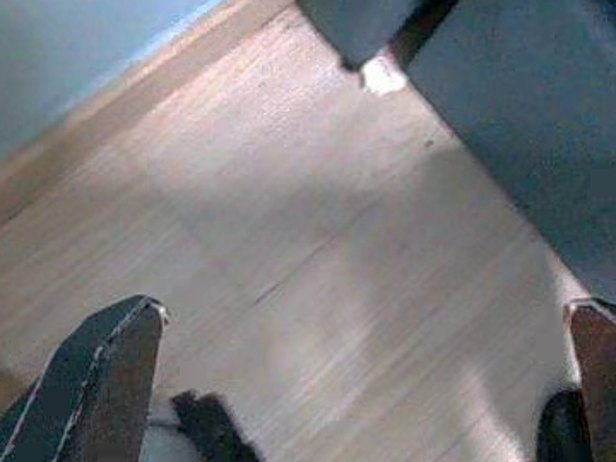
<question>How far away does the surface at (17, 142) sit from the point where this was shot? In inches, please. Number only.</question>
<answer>18.2</answer>
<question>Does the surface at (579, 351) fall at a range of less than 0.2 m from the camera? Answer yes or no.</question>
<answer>Yes</answer>
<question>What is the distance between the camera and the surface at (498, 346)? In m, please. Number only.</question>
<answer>0.587</answer>
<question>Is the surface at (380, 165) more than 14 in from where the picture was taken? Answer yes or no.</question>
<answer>Yes</answer>
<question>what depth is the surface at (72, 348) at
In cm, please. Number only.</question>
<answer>8.7</answer>
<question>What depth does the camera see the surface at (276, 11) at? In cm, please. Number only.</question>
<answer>59.6</answer>
